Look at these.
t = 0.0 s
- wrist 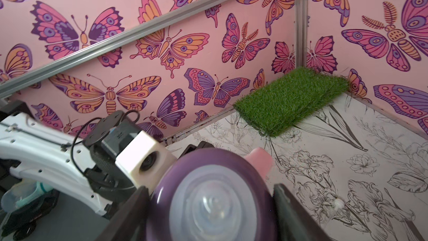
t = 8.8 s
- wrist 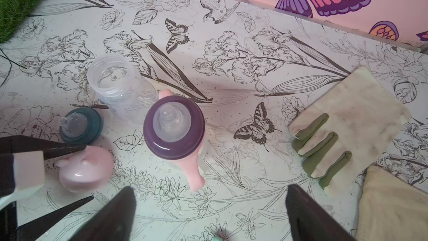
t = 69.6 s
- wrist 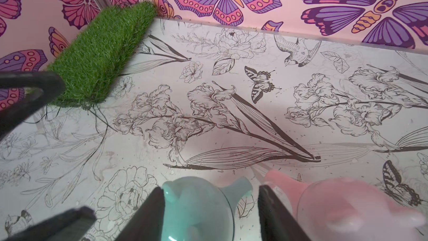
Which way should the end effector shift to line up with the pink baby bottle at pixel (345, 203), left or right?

Right

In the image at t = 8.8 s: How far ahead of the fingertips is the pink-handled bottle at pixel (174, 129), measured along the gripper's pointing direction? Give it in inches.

3.3 inches

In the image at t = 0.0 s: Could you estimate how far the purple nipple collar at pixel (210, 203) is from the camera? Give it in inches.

3.4 inches

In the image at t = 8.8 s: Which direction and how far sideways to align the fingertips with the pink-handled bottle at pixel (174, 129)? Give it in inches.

1.5 inches to the left

